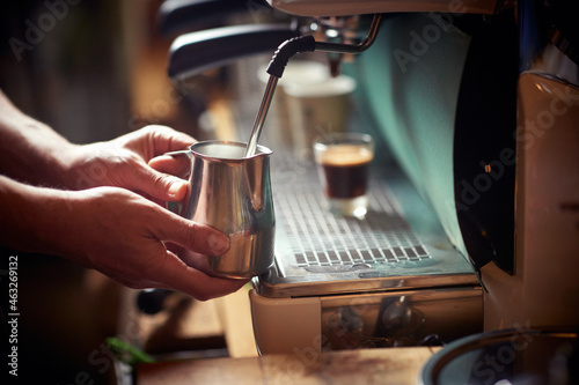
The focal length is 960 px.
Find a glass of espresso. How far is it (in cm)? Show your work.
Position in the image: (344, 171)
Opposite edges: (341, 133), (349, 215)
Size in the image = √((349 − 341)² + (215 − 133)²) = 82 px
True size ≈ 7.3 cm
Depth = focal length × true size ÷ size in the image = 960 × 7.3 ÷ 82 = 85.5 cm
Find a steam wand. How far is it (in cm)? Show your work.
Position in the image: (285, 59)
Opposite edges: (244, 154), (380, 14)
Size in the image = √((380 − 244)² + (154 − 14)²) = 195 px
True size ≈ 12.9 cm
Depth = focal length × true size ÷ size in the image = 960 × 12.9 ÷ 195 = 63.5 cm
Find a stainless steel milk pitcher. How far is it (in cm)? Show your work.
Position in the image: (233, 205)
Opposite edges: (217, 141), (250, 276)
Size in the image = √((250 − 217)² + (276 − 141)²) = 139 px
True size ≈ 9.3 cm
Depth = focal length × true size ÷ size in the image = 960 × 9.3 ÷ 139 = 64.2 cm
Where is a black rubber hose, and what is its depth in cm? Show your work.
Position in the image: (290, 52)
Opposite edges: (266, 71), (313, 36)
Size in the image = √((313 − 266)² + (71 − 36)²) = 59 px
True size ≈ 3.8 cm
Depth = focal length × true size ÷ size in the image = 960 × 3.8 ÷ 59 = 61.8 cm
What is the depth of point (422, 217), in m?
0.812
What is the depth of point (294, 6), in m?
0.628
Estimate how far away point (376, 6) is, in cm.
62.5
